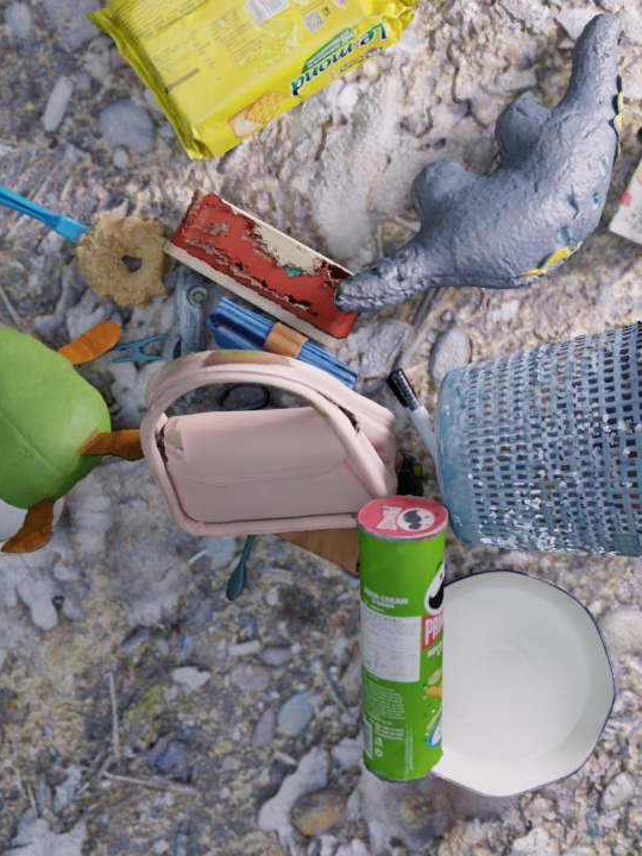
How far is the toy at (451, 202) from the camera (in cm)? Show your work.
Endpoints: (334, 302), (617, 49)
Actual span ~ 32.0 cm
Span in pixels = sqrt((617 - 334)**2 + (302 - 49)**2) = 380 px
Focal length ~ 1090 px
Depth = focal length * actual span / span in pixels = 1090 * 32.0 / 380 = 91.8 cm
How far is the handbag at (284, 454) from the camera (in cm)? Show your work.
Endpoints: (140, 441), (396, 441)
Actual span ~ 20.0 cm
Span in pixels = 396 - 140 = 256 px
Depth = focal length * actual span / span in pixels = 1090 * 20.0 / 256 = 85.2 cm
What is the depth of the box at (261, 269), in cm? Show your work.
Endpoints: (182, 219), (357, 319)
Actual span ~ 17.3 cm
Span in pixels = sqrt((357 - 182)**2 + (319 - 219)**2) = 202 px
Depth = focal length * actual span / span in pixels = 1090 * 17.3 / 202 = 93.4 cm
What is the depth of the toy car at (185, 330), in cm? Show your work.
Endpoints: (189, 267), (184, 413)
Actual span ~ 12.8 cm
Span in pixels = sqrt((189 - 184)**2 + (413 - 267)**2) = 146 px
Depth = focal length * actual span / span in pixels = 1090 * 12.8 / 146 = 95.6 cm
